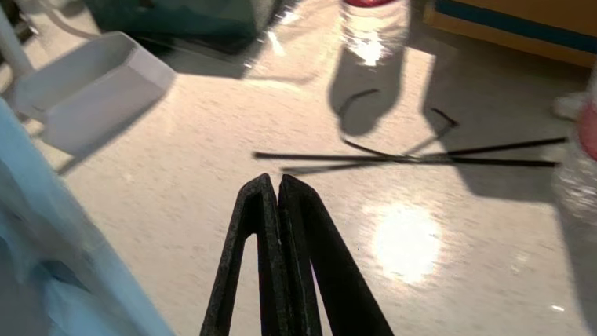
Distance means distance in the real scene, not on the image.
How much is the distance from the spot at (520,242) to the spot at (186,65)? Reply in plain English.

A string stretched from the spot at (520,242) to the spot at (186,65) would measure 15.0 in.

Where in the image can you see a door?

I don't see the door anywhere in the frame.

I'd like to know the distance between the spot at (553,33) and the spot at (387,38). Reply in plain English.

A straight line from the spot at (553,33) to the spot at (387,38) would be 5.5 in long.

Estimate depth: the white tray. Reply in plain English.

The white tray lies at roughly 19.0 in from the camera.

